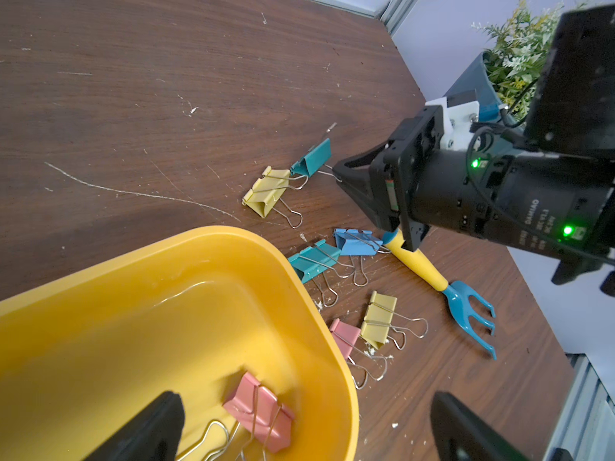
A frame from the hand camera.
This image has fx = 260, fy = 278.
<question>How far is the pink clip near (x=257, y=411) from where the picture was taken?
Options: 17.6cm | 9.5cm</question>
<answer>17.6cm</answer>
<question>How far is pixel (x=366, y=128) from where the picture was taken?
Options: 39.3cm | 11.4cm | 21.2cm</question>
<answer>39.3cm</answer>
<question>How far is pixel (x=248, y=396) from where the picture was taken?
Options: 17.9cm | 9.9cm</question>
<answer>17.9cm</answer>
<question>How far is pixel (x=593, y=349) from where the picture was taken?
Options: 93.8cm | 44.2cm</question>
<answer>44.2cm</answer>
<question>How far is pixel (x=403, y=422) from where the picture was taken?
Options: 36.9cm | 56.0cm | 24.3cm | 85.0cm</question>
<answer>24.3cm</answer>
